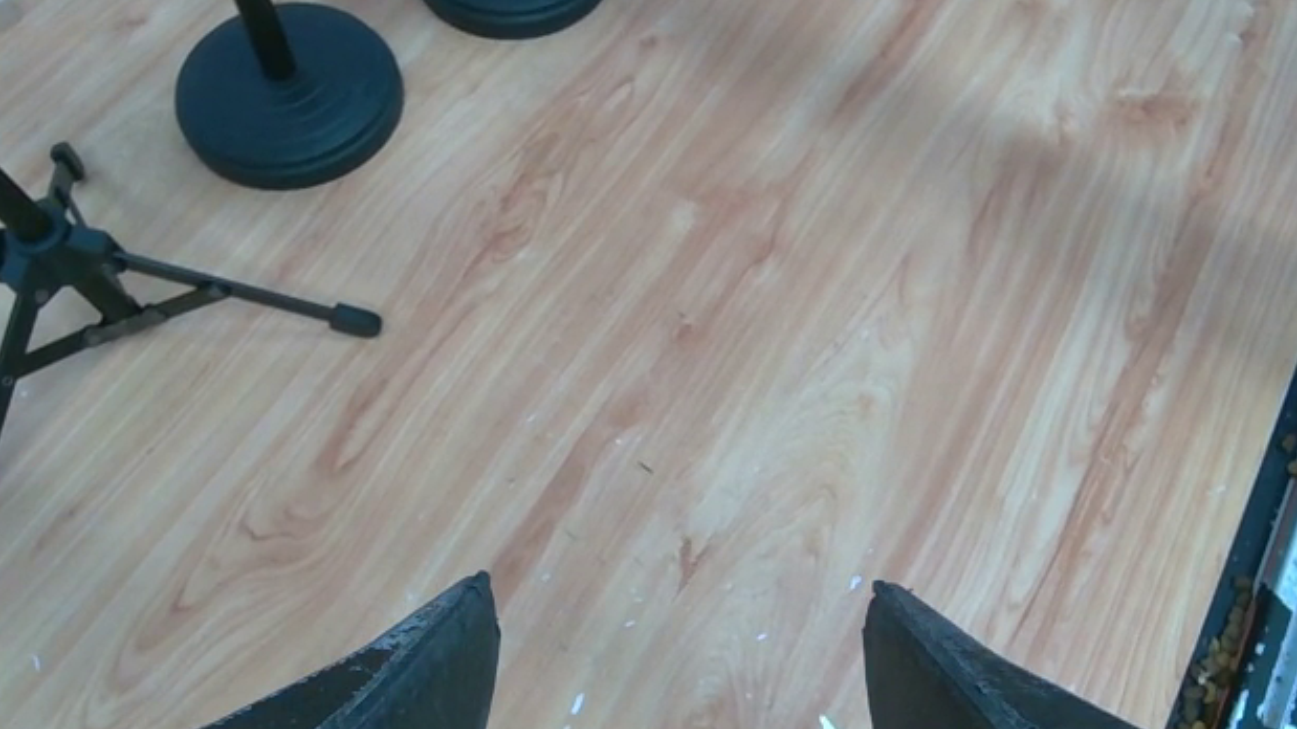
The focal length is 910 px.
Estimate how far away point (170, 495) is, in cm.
38.9
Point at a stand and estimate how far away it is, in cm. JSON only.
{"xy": [286, 95], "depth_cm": 44.4}
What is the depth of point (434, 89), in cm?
47.5
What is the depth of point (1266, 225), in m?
0.46
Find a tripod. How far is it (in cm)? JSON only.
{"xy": [47, 254], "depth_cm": 34.6}
